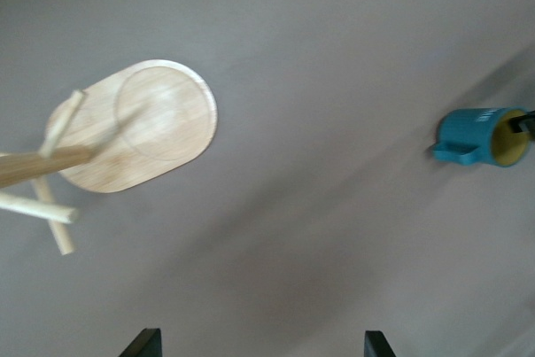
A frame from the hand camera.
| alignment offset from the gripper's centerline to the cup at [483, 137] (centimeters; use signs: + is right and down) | (26.5, -12.6) |
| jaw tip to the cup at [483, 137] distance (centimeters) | 41.3 |
